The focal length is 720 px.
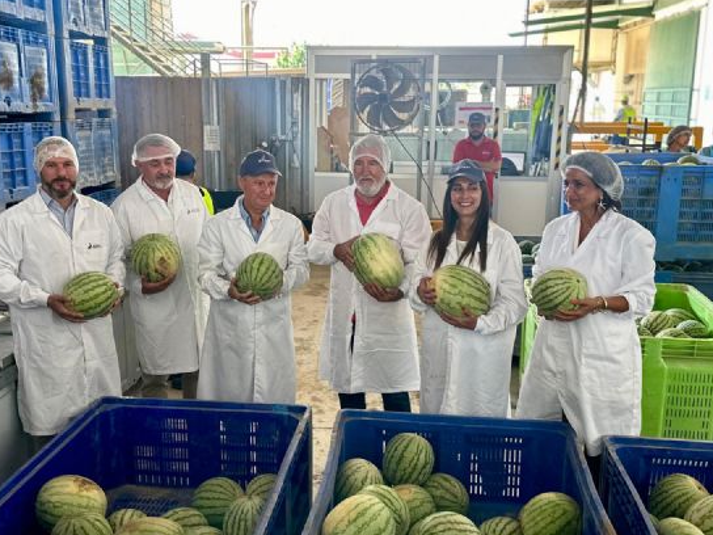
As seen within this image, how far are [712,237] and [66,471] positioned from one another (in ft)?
14.3

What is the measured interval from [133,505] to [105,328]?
1.04m

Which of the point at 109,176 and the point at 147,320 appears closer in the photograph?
the point at 147,320

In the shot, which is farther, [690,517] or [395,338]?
[395,338]

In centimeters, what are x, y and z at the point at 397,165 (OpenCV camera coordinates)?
(58, -143, 1021)

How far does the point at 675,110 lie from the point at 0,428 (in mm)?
17195

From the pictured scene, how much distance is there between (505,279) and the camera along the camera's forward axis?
10.7 feet

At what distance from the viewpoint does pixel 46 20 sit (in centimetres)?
509

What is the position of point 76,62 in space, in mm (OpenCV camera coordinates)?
(-2163, -1585, 5557)

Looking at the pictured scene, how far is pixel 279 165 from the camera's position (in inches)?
403

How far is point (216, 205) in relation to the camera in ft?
25.0

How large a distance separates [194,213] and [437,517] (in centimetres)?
263

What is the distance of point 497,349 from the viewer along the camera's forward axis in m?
3.28

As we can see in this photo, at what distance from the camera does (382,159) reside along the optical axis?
387 centimetres

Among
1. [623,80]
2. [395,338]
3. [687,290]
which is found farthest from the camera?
[623,80]

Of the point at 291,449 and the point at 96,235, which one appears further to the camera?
the point at 96,235

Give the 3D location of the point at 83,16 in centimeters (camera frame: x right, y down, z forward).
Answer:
(-211, -194, 557)

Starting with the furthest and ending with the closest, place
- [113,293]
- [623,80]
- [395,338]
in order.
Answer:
1. [623,80]
2. [395,338]
3. [113,293]

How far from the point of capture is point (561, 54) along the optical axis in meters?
9.35

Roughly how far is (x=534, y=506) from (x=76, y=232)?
231cm

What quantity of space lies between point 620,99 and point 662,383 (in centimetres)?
2214

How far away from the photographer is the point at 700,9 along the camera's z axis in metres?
15.6

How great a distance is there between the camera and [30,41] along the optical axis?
4.92 m
